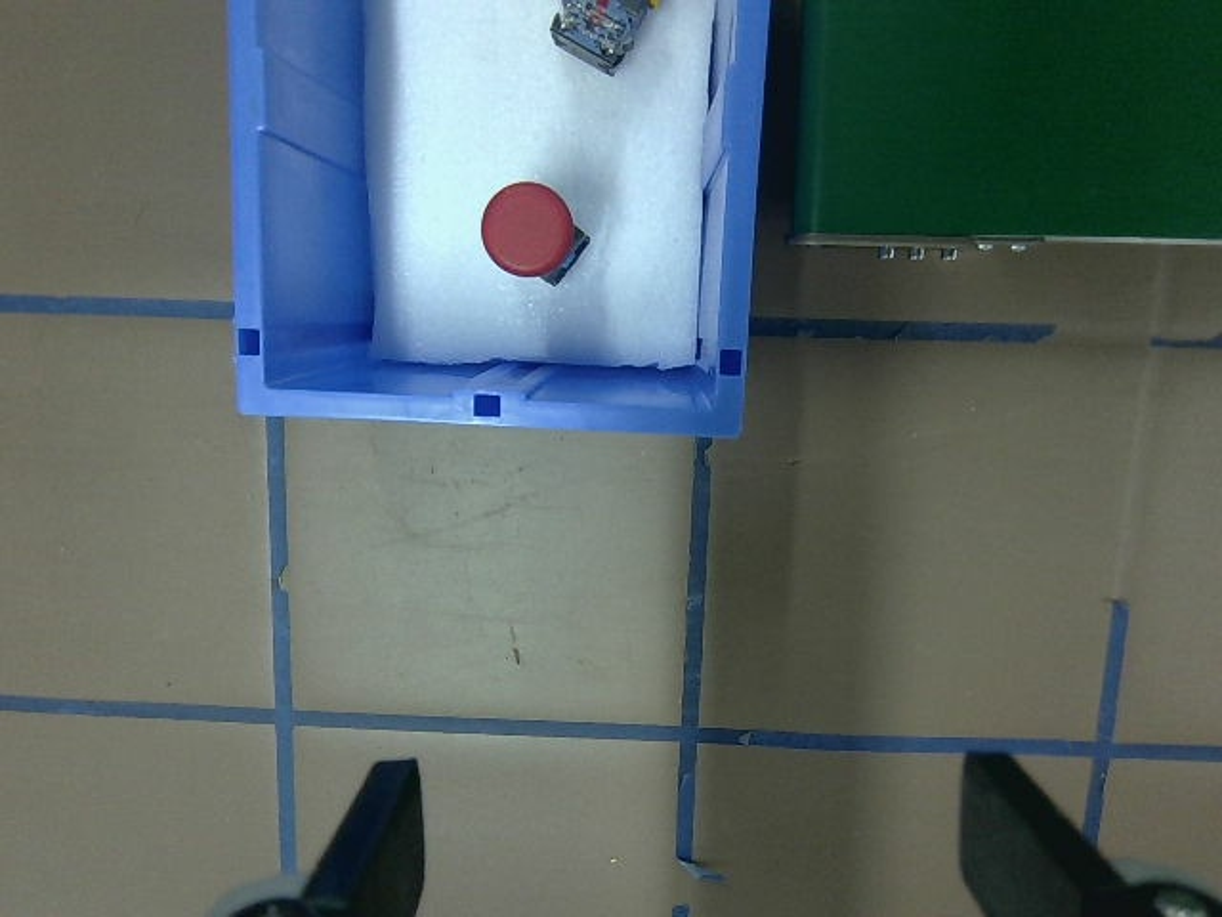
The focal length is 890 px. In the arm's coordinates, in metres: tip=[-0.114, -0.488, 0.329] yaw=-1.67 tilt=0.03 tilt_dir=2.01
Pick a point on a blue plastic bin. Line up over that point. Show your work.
Blue plastic bin: pixel (302, 285)
Going straight down, the gripper lands at: (657, 487)
Error right in the image ≈ -0.151 m
Error up in the image ≈ 0.108 m
Image right, in the arm's axes = (cos(yaw), sin(yaw)) = (cos(-1.67), sin(-1.67)) = (-0.099, -0.995)
Image up, in the arm's axes = (-sin(yaw), cos(yaw)) = (0.995, -0.099)
Move = error right * image right + error up * image up = -0.151 * (-0.099, -0.995) + 0.108 * (0.995, -0.099) = (0.122, 0.140) m
Target = tip + move = (-0.114, -0.488) + (0.122, 0.140) = (0.008, -0.348) m
Distance to move = sqrt(0.122^2 + 0.140^2) = 0.186 m
Lined up to begin with (within 0.02 m)? 0.186 >= 0.02, so no
